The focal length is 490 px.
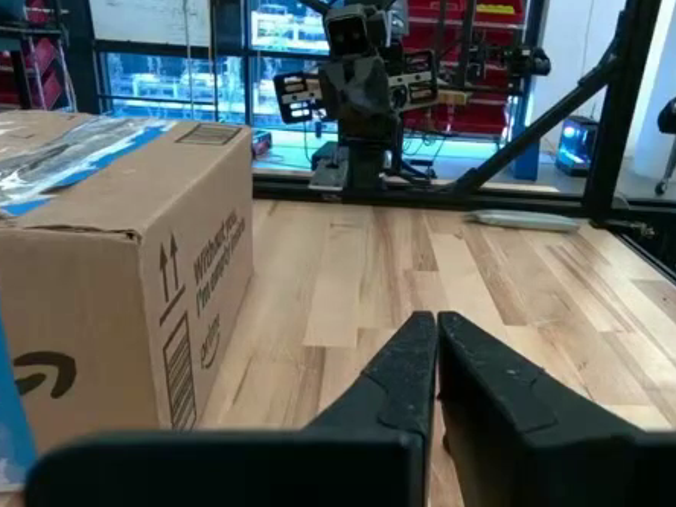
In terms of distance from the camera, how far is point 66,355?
25.3 centimetres

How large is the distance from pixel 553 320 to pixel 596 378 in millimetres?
88

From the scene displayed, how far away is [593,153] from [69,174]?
682mm

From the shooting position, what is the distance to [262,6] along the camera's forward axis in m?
4.733

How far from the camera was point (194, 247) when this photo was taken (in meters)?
0.311

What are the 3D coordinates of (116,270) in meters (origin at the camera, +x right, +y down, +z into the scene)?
(-0.099, 0.007, 0.236)

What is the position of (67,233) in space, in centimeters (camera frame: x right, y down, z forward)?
(-11.8, -0.9, 23.1)

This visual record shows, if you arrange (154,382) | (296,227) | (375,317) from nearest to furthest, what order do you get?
(154,382), (375,317), (296,227)

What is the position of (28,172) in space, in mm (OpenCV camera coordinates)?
(-180, -48, 310)

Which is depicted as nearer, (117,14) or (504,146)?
(504,146)

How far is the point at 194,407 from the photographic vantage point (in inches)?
12.67

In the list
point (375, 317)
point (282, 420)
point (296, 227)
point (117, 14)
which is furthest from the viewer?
point (117, 14)

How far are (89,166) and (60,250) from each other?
0.116 meters

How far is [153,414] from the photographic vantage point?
0.266 metres

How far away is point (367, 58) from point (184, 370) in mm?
400

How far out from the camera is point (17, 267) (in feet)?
0.770

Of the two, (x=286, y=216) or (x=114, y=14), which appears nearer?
(x=286, y=216)

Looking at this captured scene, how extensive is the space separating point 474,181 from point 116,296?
1.985 ft

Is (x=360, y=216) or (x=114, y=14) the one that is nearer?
(x=360, y=216)

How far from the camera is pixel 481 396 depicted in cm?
7.0

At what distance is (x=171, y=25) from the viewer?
4898mm

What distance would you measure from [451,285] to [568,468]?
478mm

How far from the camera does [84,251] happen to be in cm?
23.2
